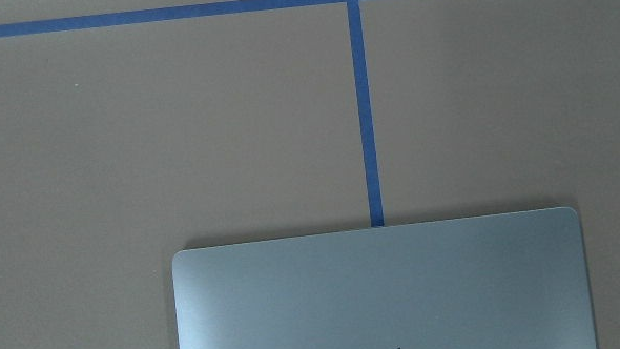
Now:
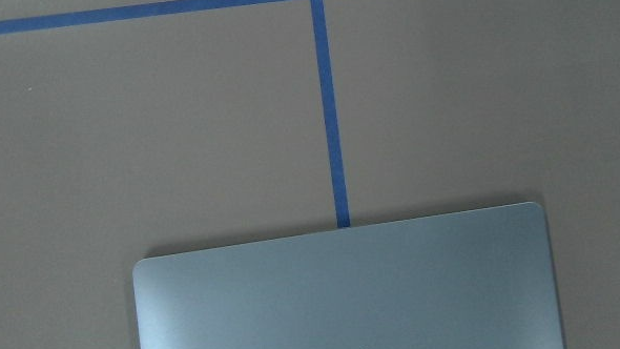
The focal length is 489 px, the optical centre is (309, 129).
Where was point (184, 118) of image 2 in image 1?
[223, 116]
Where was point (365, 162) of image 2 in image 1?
[399, 163]
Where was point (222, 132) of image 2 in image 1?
[259, 131]
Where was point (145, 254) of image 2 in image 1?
[184, 246]
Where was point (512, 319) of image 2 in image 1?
[544, 322]
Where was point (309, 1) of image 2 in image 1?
[346, 5]
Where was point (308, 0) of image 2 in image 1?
[345, 4]
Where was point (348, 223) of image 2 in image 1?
[382, 222]
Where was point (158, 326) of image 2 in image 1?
[194, 318]
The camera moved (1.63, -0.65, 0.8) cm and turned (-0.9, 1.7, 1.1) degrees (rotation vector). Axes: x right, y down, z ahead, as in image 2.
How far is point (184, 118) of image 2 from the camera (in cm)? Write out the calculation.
Same point in image 1: (223, 116)
Lens distortion: small
With the camera's turn undone = (223, 116) rotated by (0.9, -1.7, -1.1) degrees = (208, 110)
Disparity in x = 208 − 184 = 24 px
Pixels from centre = 208 − 309 = -101 px
Depth = (focal length × move right − pixels from centre × move ahead) / disparity = (489 × 1.63 − (-101) × 0.8) / 24 = (797.07 − (-80.8)) / 24 = 877.87 / 24 = 36.6 cm
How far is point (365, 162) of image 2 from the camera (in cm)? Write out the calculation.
Same point in image 1: (399, 163)
Lens distortion: small
With the camera's turn undone = (399, 163) rotated by (0.9, -1.7, -1.1) degrees = (385, 154)
Disparity in x = 385 − 365 = 20 px
Pixels from centre = 385 − 309 = 76 px
Depth = (focal length × move right − pixels from centre × move ahead) / disparity = (489 × 1.63 − 76 × 0.8) / 20 = (797.07 − 60.8) / 20 = 736.27 / 20 = 36.8 cm
